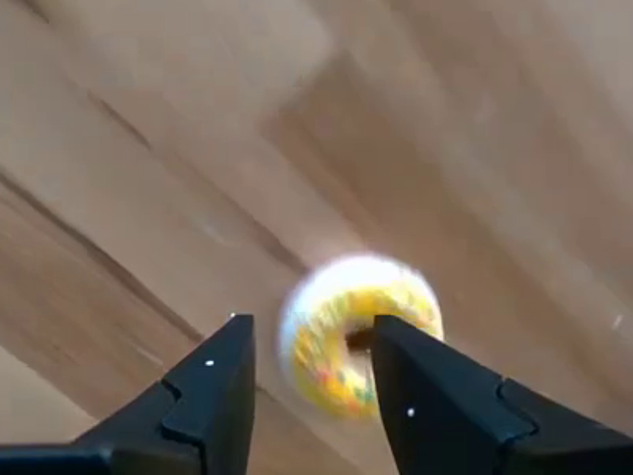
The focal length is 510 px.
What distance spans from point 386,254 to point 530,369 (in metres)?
0.066

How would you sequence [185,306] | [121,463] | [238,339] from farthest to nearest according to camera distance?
[185,306] > [238,339] > [121,463]

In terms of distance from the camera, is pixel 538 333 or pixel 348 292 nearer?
pixel 348 292

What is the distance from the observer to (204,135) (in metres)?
0.138

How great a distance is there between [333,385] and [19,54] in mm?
121

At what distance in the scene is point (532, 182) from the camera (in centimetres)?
15.7

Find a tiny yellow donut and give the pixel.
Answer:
(360, 334)

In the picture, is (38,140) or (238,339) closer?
(238,339)

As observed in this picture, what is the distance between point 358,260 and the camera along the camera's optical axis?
6.04 inches

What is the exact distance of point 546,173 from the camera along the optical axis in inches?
6.17

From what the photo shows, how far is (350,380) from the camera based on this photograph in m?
0.145

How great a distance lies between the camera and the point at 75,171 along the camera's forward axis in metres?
0.135

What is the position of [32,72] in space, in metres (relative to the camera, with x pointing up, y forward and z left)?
(0.043, 0.127, 0.074)

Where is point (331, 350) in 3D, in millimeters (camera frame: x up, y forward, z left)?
(-31, 143, -4)

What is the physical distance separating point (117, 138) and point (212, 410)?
3.77 inches

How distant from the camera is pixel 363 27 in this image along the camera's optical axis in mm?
138

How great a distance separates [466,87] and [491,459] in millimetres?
110

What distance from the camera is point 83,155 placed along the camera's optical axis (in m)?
0.135
